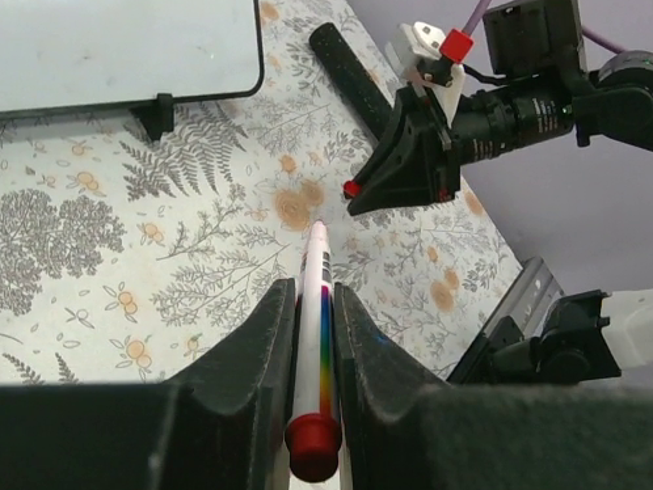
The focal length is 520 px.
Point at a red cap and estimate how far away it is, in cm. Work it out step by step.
Position in the image: (314, 435)
Opposite edges: (312, 413), (312, 481)
Size in pixels = 481 - 413 = 68 px
Physical size ≈ 1.1 cm
Distance = focal length * physical size / size in pixels = 520 * 1.1 / 68 = 8.4 cm
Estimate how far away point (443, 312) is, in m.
0.594
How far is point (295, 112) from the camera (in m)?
0.581
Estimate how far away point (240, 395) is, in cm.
7.1
